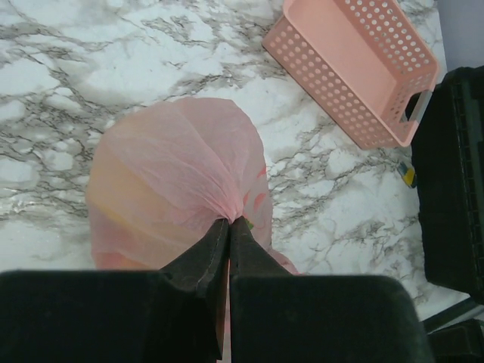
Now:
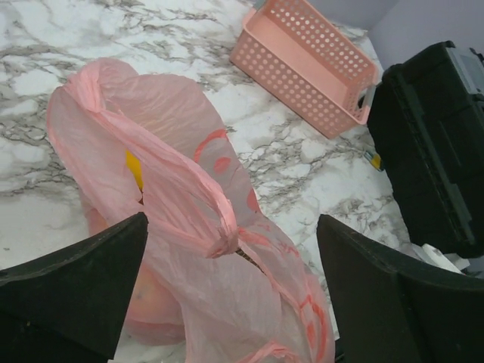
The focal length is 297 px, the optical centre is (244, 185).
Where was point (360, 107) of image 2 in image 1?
[407, 118]
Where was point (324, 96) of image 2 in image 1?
[368, 109]
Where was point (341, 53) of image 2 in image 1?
[400, 41]
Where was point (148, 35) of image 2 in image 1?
[165, 8]
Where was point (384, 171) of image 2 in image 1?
[415, 188]
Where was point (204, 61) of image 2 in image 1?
[231, 46]
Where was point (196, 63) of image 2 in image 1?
[220, 48]
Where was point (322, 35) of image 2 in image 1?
[382, 16]
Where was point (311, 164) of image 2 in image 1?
[335, 180]
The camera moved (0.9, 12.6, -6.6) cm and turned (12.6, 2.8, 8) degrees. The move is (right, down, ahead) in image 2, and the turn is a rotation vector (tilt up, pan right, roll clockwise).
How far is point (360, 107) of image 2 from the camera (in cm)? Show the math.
Match in image 1: (407, 118)
Lens distortion: small
Without the rotation = (407, 118) rotated by (-12.6, -2.8, -8) degrees = (378, 165)
Parallax in y = 165 - 107 = 58 px
Pixels from centre = 165 - 185 = -20 px
Depth = (focal length × move down - pixels from centre × move ahead) / parallax = (297 × 12.6 - (-20) × (-6.6)) / 58 = (3742.2 - 132) / 58 = 3610.2 / 58 = 62.2 cm
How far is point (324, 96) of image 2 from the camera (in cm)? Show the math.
Match in image 1: (368, 109)
Lens distortion: small
Without the rotation = (368, 109) rotated by (-12.6, -2.8, -8) degrees = (341, 162)
Parallax in y = 162 - 96 = 66 px
Pixels from centre = 162 - 185 = -23 px
Depth = (focal length × move down - pixels from centre × move ahead) / parallax = (297 × 12.6 - (-23) × (-6.6)) / 66 = (3742.2 - 151.8) / 66 = 3590.4 / 66 = 54.4 cm
